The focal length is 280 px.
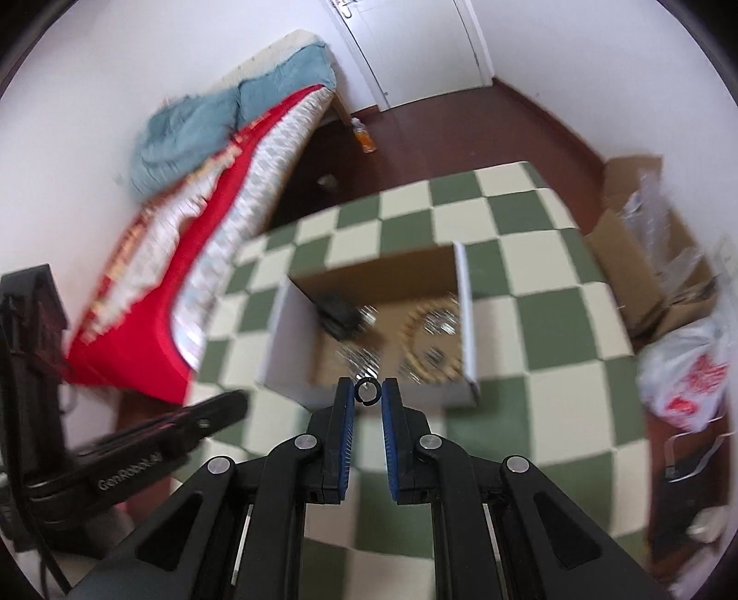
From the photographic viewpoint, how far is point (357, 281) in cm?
28.5

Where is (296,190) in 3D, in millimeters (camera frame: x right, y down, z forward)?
(-420, -734, 1558)

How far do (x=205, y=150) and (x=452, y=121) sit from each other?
5.021ft

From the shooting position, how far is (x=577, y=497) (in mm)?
141

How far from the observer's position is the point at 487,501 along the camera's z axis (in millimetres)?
61

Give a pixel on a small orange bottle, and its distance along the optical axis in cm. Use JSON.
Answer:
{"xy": [365, 136], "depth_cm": 139.8}

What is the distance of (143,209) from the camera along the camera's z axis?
157.5cm

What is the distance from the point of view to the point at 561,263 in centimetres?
24.6

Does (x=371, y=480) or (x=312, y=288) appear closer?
(x=371, y=480)

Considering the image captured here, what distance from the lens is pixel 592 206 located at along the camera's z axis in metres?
0.731

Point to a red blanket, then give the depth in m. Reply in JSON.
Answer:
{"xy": [139, 296], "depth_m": 0.546}

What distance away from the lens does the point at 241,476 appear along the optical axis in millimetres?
66

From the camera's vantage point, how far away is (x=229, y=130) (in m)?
1.423

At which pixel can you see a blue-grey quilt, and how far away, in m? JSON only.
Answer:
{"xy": [203, 125], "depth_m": 1.325}

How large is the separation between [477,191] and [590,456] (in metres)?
0.342

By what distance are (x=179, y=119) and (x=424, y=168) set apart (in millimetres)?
1816

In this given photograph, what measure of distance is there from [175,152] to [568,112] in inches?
89.29

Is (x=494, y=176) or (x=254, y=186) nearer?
(x=494, y=176)

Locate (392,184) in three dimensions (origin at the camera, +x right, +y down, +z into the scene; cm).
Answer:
(11.6, -58.8, 120.7)

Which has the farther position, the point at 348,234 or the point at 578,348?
the point at 348,234
